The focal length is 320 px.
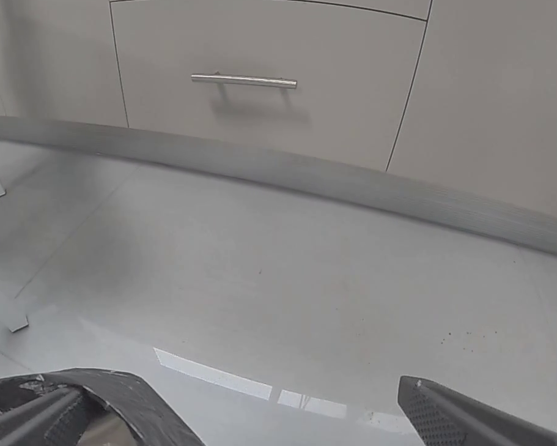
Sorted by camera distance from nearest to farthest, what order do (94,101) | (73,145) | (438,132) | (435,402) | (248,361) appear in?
(435,402), (248,361), (438,132), (94,101), (73,145)

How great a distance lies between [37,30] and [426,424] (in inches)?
28.46

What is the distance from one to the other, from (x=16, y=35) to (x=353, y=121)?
65.1 centimetres

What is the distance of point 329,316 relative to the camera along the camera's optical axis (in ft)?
1.344

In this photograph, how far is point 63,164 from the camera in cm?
62.6

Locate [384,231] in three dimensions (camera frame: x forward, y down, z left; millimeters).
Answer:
(551, 15, -188)

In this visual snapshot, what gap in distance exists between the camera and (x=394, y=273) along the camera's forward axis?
479 millimetres

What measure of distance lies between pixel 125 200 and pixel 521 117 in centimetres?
65.6

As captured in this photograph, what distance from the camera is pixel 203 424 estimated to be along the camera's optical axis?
28.8cm

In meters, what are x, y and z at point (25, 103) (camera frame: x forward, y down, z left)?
(0.537, -0.267, 0.544)

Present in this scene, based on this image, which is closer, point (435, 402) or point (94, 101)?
point (435, 402)

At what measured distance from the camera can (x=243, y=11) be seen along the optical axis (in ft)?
1.229

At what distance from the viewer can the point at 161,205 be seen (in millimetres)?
546

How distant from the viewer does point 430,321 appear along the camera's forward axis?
416 mm

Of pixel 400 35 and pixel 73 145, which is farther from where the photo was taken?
pixel 73 145

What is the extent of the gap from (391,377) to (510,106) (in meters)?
0.385

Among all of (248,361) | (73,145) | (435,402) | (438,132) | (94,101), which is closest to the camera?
(435,402)

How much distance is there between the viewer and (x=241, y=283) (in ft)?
1.432

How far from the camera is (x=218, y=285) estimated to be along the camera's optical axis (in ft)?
1.406

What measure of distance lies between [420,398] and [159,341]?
0.341 m

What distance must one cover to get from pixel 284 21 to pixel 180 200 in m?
0.348

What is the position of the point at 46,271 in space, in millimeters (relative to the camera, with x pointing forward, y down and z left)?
(402, 74, 351)

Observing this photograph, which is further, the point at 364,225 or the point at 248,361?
the point at 364,225
